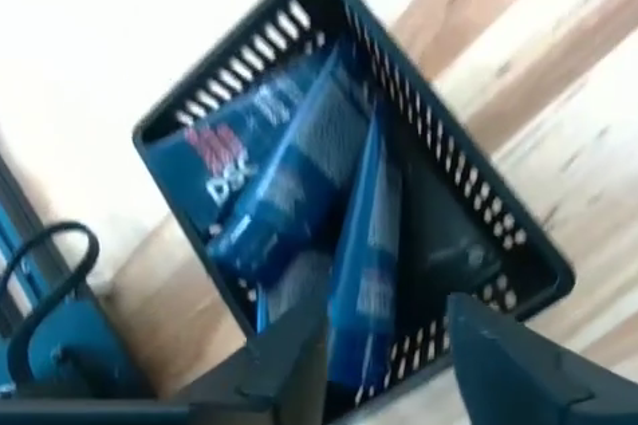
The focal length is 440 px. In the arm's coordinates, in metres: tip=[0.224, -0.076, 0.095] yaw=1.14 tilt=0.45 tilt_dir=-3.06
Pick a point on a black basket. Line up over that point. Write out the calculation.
Black basket: pixel (448, 161)
Where the gripper would land: (418, 287)
Offset right in the picture ≈ 0.015 m
Offset up in the picture ≈ 0.052 m
Picture right, in the arm's axes = (cos(yaw), sin(yaw)) = (cos(1.14), sin(1.14)) = (0.418, 0.909)
Picture up, in the arm's axes = (-sin(yaw), cos(yaw)) = (-0.909, 0.418)
Move = offset right × picture right + offset up × picture up = 0.015 × (0.418, 0.909) + 0.052 × (-0.909, 0.418) = (-0.041, 0.035) m
New position = tip + move = (0.224, -0.076) + (-0.041, 0.035) = (0.183, -0.041) m
Length of the move = √((-0.041)² + 0.035²) = 0.054 m
Lined up before moving (within 0.02 m)? 0.054 ≥ 0.02, so no
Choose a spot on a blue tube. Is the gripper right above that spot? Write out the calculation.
Blue tube: pixel (284, 203)
Where the gripper would land: (418, 287)
Offset right in the picture ≈ -0.046 m
Offset up in the picture ≈ 0.035 m
Picture right, in the arm's axes = (cos(yaw), sin(yaw)) = (cos(1.14), sin(1.14)) = (0.418, 0.909)
Picture up, in the arm's axes = (-sin(yaw), cos(yaw)) = (-0.909, 0.418)
Move = offset right × picture right + offset up × picture up = -0.046 × (0.418, 0.909) + 0.035 × (-0.909, 0.418) = (-0.051, -0.027) m
New position = tip + move = (0.224, -0.076) + (-0.051, -0.027) = (0.173, -0.103) m
Length of the move = √((-0.051)² + (-0.027)²) = 0.058 m
Lined up (within 0.02 m)? 0.058 ≥ 0.02, so no
